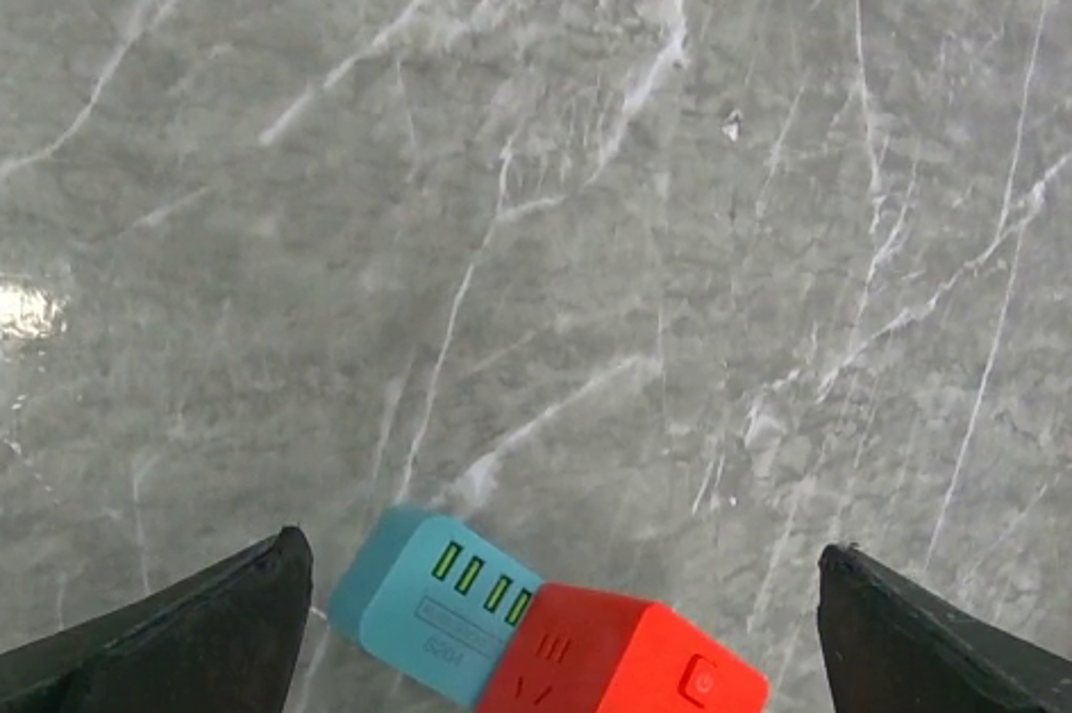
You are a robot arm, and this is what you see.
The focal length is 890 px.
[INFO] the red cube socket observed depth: 0.25 m
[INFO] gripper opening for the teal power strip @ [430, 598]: 0.06 m
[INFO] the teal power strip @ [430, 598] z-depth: 0.28 m
